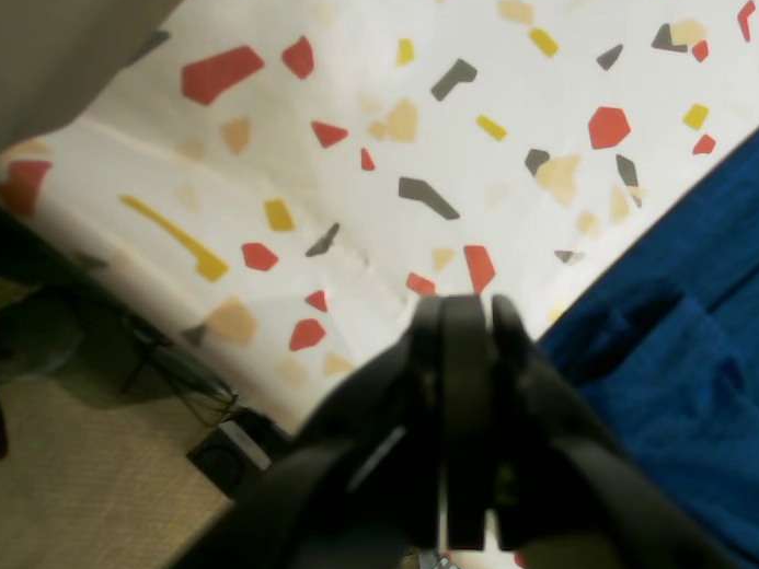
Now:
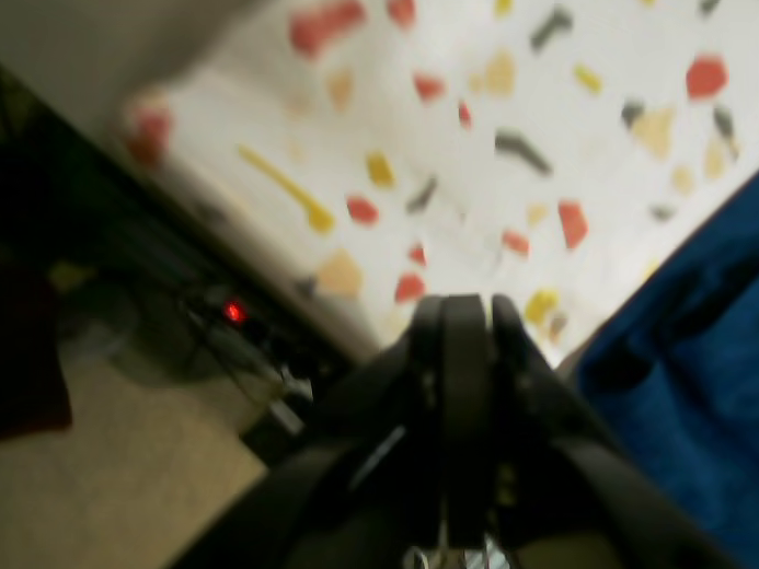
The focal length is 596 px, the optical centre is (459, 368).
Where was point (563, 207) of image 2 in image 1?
[469, 251]
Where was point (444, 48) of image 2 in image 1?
[344, 95]
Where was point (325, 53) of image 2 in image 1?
[220, 101]
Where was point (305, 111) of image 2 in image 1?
[198, 155]
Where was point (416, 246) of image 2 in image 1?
[317, 291]
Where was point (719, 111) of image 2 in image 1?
[622, 159]
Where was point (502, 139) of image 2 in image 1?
[406, 185]
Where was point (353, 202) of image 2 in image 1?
[248, 249]
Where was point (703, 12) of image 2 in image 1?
[603, 67]
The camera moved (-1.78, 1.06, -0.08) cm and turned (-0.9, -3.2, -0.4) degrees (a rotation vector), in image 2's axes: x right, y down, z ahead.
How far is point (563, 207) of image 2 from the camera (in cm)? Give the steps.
Match in image 1: (469, 251)
Lens distortion: small
Corrected for the turn = (469, 251) rotated by (0.9, 3.2, 0.4) degrees = (503, 241)
Parallax in x = 503 - 563 = -60 px
Pixels from centre = 503 - 459 = 44 px
Depth = (focal length * move right - pixels from centre * move ahead) / parallax = (596 * (-1.78) - 44 * (-0.08)) / (-60) = (-1060.88 - (-3.52)) / (-60) = -1057.36 / (-60) = 17.6 cm
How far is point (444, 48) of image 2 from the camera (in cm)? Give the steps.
Match in image 1: (344, 95)
Lens distortion: small
Corrected for the turn = (344, 95) rotated by (0.9, 3.2, 0.4) degrees = (379, 85)
Parallax in x = 379 - 444 = -65 px
Pixels from centre = 379 - 459 = -80 px
Depth = (focal length * move right - pixels from centre * move ahead) / parallax = (596 * (-1.78) - (-80) * (-0.08)) / (-65) = (-1060.88 - 6.4) / (-65) = -1067.28 / (-65) = 16.4 cm
